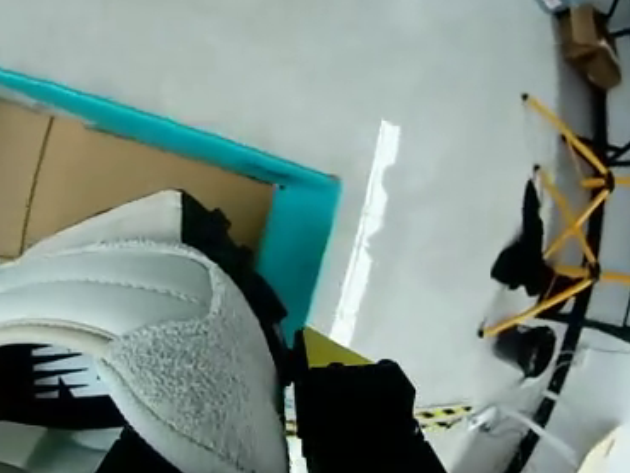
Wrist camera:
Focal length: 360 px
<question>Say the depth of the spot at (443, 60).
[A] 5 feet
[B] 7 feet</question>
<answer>A</answer>
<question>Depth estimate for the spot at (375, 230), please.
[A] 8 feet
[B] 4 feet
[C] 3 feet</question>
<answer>B</answer>
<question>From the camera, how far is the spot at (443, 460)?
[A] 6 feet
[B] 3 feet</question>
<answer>A</answer>
